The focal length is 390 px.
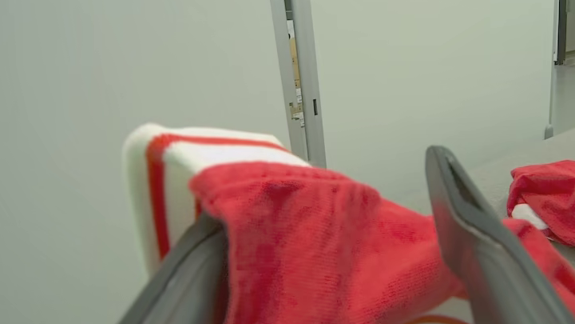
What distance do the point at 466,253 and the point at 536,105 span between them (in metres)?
1.40

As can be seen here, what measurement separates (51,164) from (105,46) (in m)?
0.20

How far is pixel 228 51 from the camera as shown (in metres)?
0.73

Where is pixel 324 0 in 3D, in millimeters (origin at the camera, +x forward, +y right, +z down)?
(786, 76, -332)

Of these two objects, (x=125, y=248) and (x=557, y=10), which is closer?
(x=125, y=248)

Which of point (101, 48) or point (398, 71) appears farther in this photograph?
point (398, 71)

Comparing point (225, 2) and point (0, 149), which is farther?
point (225, 2)

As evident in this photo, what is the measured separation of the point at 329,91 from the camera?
0.84m

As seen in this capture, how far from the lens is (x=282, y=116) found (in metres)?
0.81

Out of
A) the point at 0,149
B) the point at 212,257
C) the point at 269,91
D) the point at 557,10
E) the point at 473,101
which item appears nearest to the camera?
the point at 212,257

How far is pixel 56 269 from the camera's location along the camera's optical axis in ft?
2.24

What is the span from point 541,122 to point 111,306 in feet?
4.38

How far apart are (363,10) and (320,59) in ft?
0.50

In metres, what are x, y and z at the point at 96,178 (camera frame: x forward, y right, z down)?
(0.678, -0.307, 0.025)

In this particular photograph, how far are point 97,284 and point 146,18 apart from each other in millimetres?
454

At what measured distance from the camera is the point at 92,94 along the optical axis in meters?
0.65

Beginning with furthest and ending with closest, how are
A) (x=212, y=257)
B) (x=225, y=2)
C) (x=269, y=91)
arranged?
(x=269, y=91)
(x=225, y=2)
(x=212, y=257)

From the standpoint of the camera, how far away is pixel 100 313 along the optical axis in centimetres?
73.0

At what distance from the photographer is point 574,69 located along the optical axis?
3.40 meters

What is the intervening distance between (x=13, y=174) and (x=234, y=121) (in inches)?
13.65

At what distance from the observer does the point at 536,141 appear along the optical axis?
124.7 cm

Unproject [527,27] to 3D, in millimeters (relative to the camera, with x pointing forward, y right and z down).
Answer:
(1104, 739, -414)

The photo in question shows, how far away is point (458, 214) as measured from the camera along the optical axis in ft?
0.27
